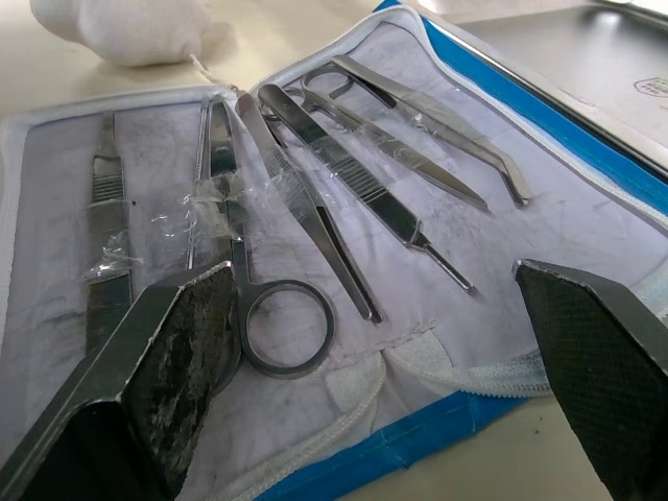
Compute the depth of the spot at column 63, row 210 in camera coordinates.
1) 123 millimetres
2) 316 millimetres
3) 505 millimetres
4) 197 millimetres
1
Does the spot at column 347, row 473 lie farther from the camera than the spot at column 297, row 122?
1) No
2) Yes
1
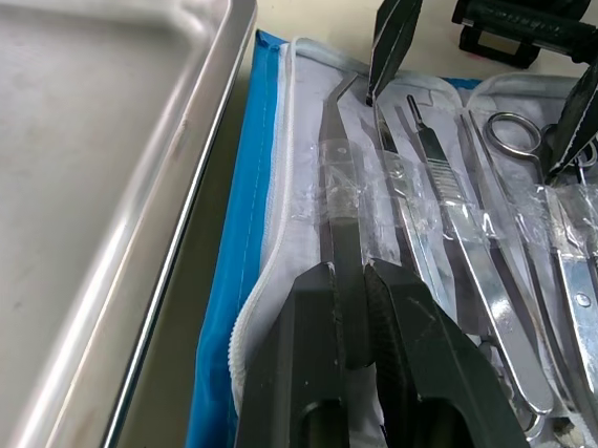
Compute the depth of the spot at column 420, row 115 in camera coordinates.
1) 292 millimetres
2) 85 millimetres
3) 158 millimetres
3
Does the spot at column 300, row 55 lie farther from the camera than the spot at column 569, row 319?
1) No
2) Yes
2
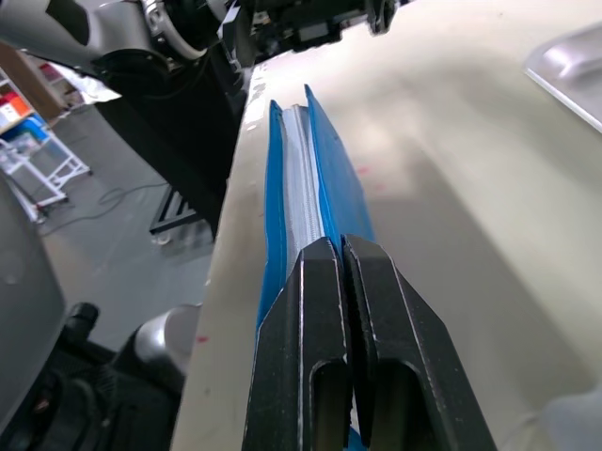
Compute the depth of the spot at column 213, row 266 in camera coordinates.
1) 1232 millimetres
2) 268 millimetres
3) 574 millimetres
2
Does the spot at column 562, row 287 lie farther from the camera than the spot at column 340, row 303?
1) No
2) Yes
2
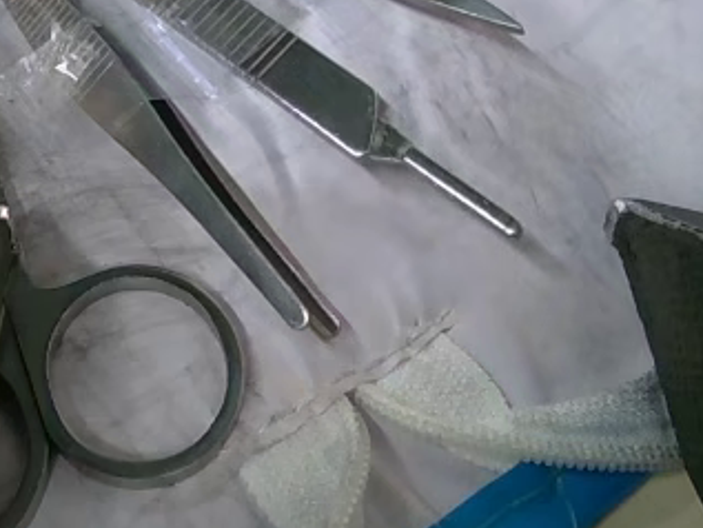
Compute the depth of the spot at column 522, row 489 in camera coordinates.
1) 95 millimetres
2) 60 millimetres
1
